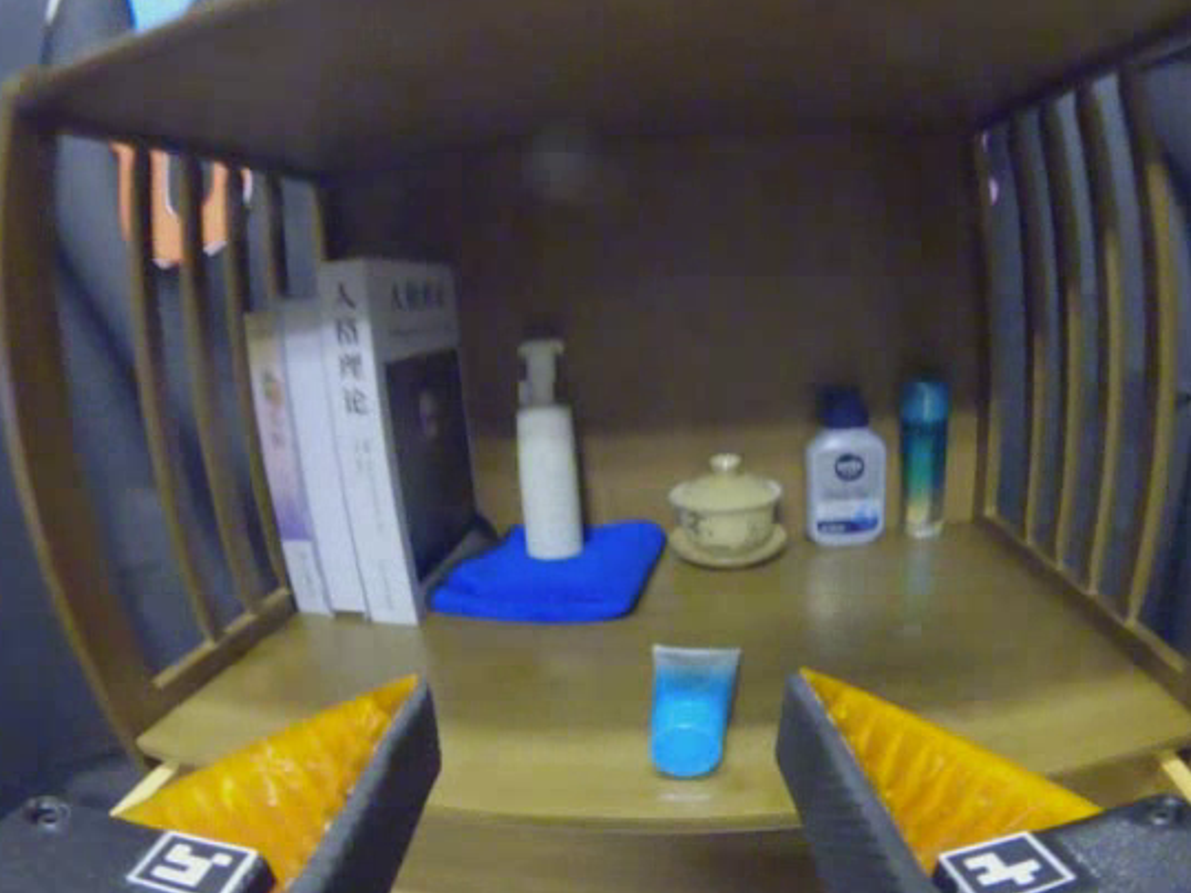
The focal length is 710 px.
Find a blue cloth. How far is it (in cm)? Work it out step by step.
Pixel: (509, 584)
Endpoints: (441, 582), (653, 569)
Size in pixels = sqrt((653 - 441)^2 + (582 - 569)^2) = 212 px
Real size: about 14.8 cm
Distance from the camera = focal length * real size / size in pixels = 710 * 14.8 / 212 = 49.6 cm
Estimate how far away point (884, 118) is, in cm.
45.1
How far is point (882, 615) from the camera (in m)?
0.411
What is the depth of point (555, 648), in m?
0.408
